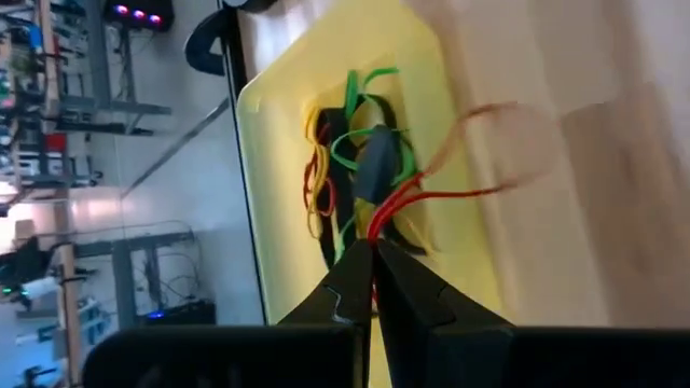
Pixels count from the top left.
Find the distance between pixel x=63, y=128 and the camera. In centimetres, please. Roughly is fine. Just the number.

288

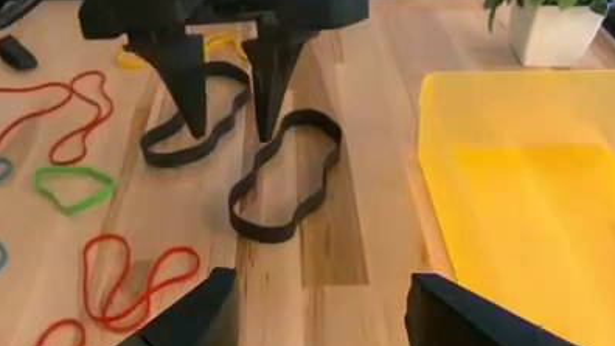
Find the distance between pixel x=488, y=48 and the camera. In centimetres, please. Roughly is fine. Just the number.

56

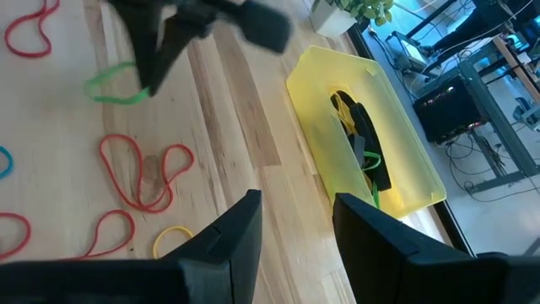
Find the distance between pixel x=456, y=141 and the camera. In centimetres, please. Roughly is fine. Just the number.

277

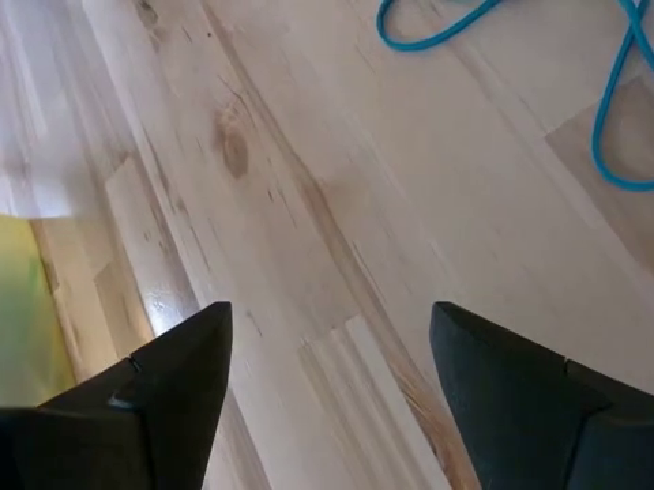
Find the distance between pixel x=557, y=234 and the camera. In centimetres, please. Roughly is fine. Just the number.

15

